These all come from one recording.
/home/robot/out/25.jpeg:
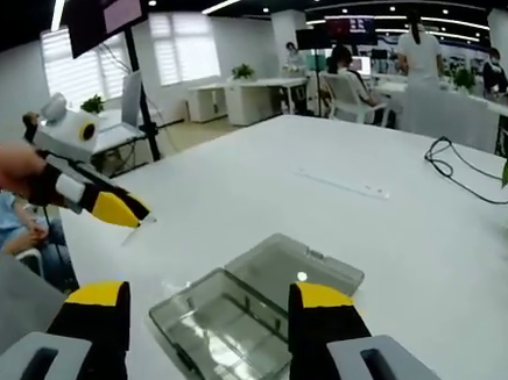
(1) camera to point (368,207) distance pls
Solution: 0.48 m
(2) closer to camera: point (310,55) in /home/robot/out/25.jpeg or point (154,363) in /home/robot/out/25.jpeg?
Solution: point (154,363) in /home/robot/out/25.jpeg
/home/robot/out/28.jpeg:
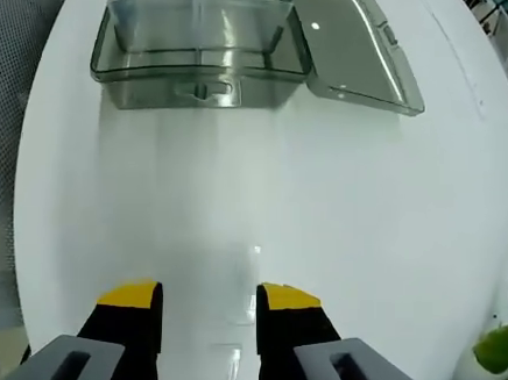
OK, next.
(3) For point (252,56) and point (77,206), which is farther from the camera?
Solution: point (252,56)
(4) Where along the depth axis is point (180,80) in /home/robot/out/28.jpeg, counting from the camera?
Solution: 0.11 m
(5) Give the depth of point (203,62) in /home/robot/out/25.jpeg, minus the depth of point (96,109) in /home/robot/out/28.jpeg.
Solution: 5.03 m
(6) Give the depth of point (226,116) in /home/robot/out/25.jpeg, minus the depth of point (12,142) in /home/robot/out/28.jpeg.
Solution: 4.95 m
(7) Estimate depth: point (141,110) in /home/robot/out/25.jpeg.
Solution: 0.95 m
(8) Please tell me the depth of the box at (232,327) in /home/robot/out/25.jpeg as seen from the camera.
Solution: 0.28 m
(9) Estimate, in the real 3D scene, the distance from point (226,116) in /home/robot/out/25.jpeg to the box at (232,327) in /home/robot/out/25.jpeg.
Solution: 5.11 m
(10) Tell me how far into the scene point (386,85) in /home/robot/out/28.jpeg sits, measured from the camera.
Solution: 0.16 m
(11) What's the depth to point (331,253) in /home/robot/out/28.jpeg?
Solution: 0.15 m
